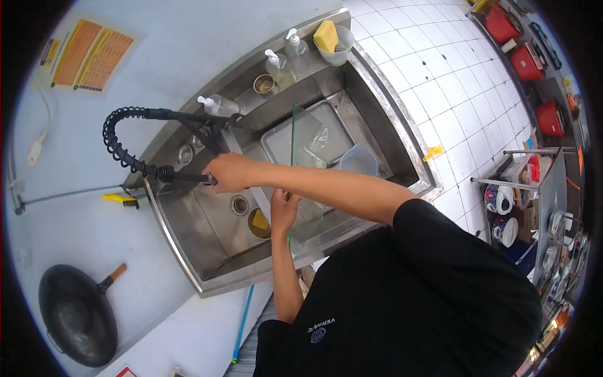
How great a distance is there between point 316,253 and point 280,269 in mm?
313

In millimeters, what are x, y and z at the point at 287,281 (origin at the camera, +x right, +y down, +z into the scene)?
(-31, 203, 411)

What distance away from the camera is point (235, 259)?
3.492 feet

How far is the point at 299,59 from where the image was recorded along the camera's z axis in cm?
51.5

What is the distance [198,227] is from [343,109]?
3.265 feet

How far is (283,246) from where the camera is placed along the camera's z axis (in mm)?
433

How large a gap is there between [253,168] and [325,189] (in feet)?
0.41

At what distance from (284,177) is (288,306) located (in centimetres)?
30.4

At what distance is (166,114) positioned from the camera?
366 millimetres

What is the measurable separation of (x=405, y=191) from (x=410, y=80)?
1547 millimetres

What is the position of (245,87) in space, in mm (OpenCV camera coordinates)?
(-198, -377, 593)

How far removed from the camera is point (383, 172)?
88.2cm

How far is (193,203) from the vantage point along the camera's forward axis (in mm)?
1015

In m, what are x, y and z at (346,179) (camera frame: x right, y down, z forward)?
(0.068, -0.021, 0.285)

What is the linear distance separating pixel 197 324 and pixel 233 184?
78.8 cm

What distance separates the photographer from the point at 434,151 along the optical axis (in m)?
0.54

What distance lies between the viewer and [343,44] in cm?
50.4

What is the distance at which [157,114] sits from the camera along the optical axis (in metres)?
0.34
